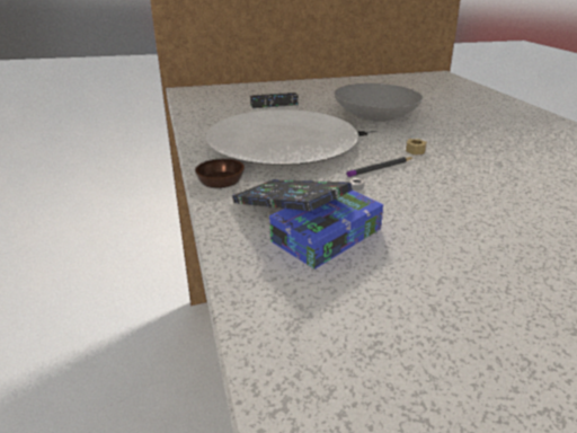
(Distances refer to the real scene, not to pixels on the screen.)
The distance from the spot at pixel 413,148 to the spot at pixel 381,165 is 8.8 cm.
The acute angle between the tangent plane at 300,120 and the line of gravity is 69°.
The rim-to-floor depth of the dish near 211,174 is 1.7 cm.
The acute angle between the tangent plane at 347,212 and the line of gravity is 90°.
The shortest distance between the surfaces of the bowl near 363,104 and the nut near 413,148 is 9.0 cm.
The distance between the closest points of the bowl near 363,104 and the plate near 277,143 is 3.2 cm.
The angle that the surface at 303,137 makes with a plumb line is 90°.
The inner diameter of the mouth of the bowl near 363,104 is 17.6 cm.
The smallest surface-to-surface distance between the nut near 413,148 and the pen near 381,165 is 2.0 cm.
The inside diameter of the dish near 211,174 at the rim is 6.4 cm.
